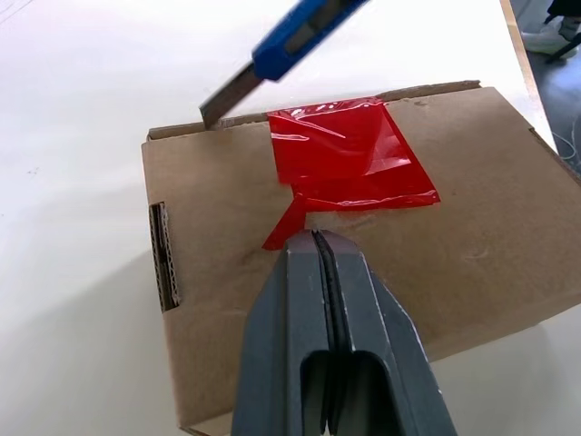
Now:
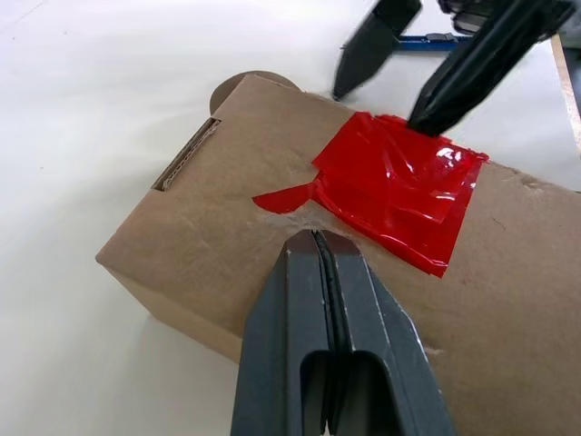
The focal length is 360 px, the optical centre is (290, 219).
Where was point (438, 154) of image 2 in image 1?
moved
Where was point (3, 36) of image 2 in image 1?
out of view
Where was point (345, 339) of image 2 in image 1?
on the gripper
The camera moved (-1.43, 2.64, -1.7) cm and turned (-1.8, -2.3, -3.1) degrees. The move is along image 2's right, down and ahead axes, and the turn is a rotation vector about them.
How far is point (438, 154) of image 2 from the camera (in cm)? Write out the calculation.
Match in image 1: it moved, so can't triangulate
Estimated depth: about 13.1 cm
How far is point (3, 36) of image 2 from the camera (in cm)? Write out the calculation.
Match in image 1: out of view, so can't triangulate
Estimated depth: about 29.7 cm
